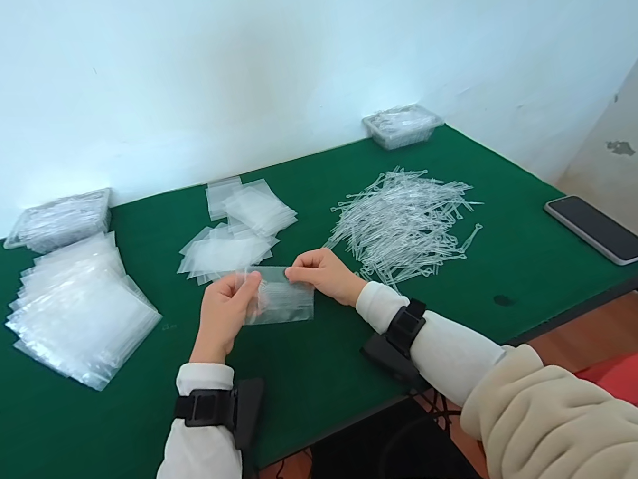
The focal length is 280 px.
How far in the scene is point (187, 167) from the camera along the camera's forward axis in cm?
90.7

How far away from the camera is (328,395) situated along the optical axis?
47.7cm

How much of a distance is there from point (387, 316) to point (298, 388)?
8.52 inches

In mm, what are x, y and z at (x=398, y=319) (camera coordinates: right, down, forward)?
(105, 106, 378)

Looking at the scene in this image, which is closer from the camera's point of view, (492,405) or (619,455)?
(619,455)

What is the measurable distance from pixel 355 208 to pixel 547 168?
44.05 inches

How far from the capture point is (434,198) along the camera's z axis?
0.60 metres

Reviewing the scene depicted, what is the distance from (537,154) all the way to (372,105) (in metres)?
0.70

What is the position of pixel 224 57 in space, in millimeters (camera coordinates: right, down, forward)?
(-256, -493, 770)

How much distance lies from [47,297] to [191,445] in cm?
33.3

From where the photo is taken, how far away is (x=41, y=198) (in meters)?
0.84

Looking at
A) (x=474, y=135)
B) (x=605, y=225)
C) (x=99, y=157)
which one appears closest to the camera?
(x=605, y=225)

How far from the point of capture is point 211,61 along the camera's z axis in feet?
2.54

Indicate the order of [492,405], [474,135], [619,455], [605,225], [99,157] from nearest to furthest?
[619,455] < [492,405] < [605,225] < [99,157] < [474,135]

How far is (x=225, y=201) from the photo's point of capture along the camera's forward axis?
65.1 cm

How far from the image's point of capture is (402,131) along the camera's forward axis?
2.306ft

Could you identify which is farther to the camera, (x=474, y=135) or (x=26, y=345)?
(x=474, y=135)

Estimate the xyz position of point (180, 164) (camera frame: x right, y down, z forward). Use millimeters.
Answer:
(-457, -247, 938)

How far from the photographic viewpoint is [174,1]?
0.72m

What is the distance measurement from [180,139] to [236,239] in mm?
473

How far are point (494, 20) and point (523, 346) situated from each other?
0.88m

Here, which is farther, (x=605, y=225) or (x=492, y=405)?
(x=605, y=225)

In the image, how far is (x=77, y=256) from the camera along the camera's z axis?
1.630ft
